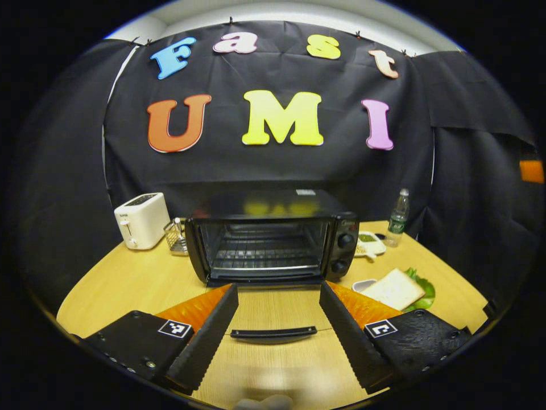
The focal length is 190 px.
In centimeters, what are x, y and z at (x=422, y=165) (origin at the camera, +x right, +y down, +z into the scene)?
(84.4, -26.4, 74.6)

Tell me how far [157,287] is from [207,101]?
801mm

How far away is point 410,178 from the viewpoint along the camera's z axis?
0.770 m

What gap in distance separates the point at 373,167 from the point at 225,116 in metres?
0.713

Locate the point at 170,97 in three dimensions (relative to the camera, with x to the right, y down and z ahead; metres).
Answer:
(-0.489, -0.574, 0.603)

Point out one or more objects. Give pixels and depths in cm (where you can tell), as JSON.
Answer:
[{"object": "compartment tray", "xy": [368, 244], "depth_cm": 51.1}, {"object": "door handle", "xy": [273, 333], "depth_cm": 24.4}, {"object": "small wire basket", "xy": [176, 234]}, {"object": "black electric oven", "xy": [273, 239], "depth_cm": 52.5}, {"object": "water bottle", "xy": [398, 216]}, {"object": "white toaster", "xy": [142, 220], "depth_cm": 45.6}]

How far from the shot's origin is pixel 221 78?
0.611 metres

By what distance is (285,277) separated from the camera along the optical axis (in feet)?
1.227

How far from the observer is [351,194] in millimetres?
771

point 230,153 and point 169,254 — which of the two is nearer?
point 169,254

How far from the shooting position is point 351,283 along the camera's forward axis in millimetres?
378

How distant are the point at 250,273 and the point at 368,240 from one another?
1.317 feet

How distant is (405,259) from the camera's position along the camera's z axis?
0.436m

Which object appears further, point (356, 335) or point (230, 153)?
point (230, 153)

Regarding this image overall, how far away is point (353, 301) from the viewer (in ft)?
0.326

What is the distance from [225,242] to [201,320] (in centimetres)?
42.0

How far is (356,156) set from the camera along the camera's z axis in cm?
73.0

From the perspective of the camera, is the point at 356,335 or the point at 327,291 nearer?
the point at 356,335
